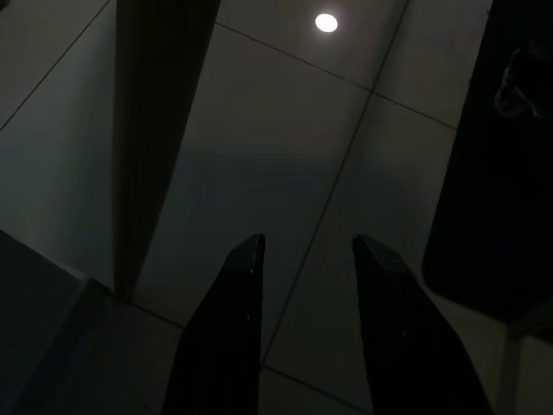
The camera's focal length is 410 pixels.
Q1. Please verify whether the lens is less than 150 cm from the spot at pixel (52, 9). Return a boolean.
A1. true

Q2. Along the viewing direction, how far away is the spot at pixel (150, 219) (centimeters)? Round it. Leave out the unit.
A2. 38

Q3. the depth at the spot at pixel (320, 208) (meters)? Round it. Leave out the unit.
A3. 0.75

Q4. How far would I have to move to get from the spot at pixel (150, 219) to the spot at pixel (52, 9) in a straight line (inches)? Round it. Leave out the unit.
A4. 28

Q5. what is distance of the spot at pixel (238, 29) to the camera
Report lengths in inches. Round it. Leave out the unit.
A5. 34

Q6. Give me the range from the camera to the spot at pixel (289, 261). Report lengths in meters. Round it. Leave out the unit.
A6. 0.71

